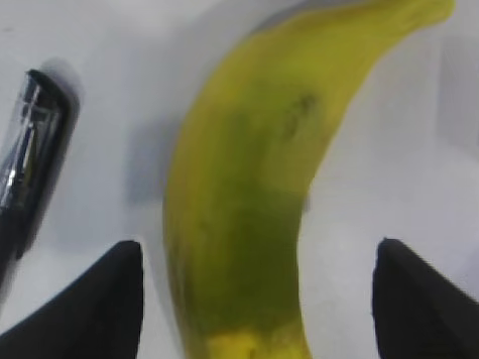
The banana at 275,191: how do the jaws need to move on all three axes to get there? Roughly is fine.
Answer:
0 inches right / 1 inch up / 0 inches forward.
